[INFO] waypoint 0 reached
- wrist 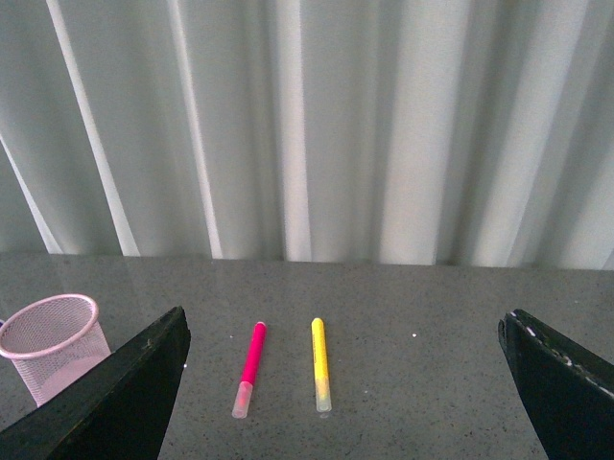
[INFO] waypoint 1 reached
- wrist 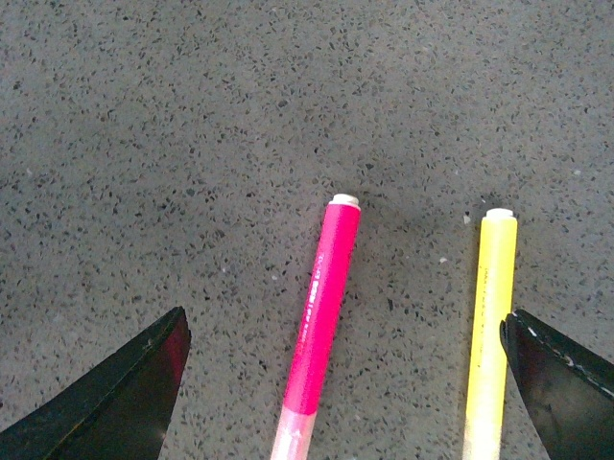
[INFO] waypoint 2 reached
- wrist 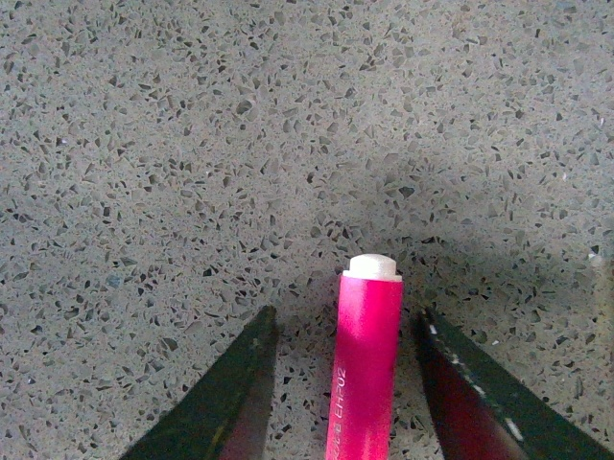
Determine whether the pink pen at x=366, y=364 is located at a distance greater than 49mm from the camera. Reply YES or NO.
YES
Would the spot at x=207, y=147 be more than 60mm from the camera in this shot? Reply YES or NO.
YES
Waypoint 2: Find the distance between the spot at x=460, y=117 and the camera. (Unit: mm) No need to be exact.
Approximately 102mm.
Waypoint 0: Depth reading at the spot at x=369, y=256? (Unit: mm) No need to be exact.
Close to 677mm.
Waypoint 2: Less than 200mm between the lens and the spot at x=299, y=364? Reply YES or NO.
YES
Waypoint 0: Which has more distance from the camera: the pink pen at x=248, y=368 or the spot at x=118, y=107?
I'd go with the spot at x=118, y=107.
